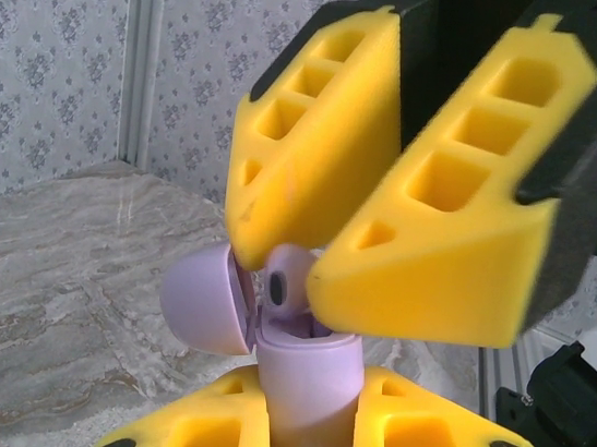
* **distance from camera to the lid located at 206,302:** 7.6 cm
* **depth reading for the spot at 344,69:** 9.4 cm
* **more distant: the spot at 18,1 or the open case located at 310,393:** the spot at 18,1
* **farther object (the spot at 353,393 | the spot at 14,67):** the spot at 14,67
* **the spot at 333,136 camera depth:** 9.4 cm
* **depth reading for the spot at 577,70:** 6.9 cm
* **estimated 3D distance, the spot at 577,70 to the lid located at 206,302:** 7.3 cm
